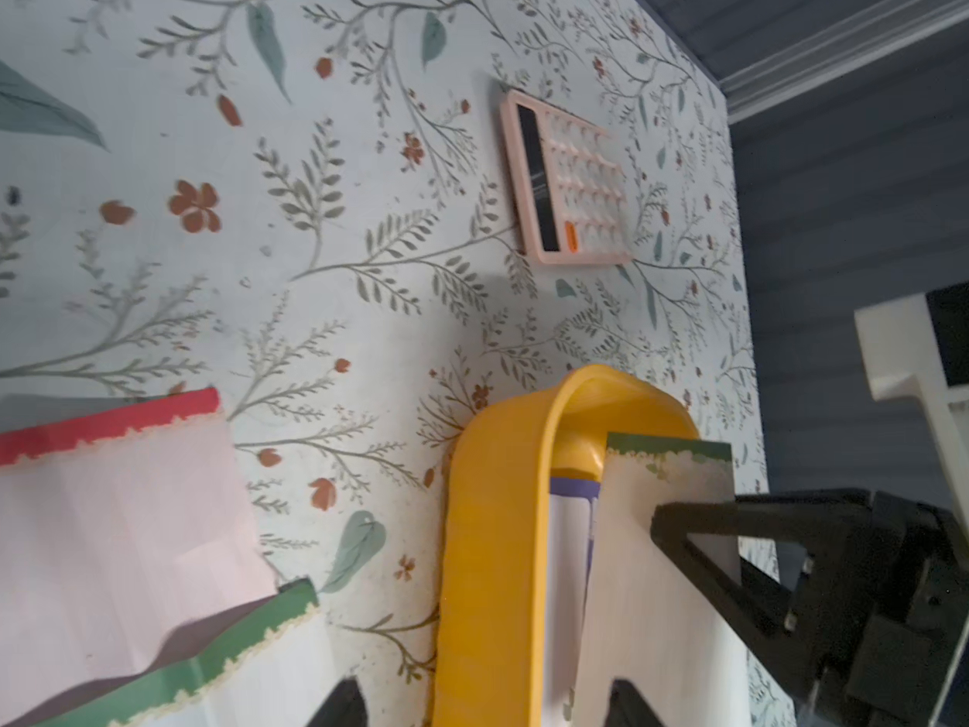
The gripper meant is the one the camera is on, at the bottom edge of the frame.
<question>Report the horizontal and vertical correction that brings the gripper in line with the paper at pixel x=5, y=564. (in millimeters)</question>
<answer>115 millimeters left and 0 millimeters up</answer>
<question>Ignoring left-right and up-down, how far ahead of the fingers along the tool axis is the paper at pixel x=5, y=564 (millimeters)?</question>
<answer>About 34 millimeters</answer>
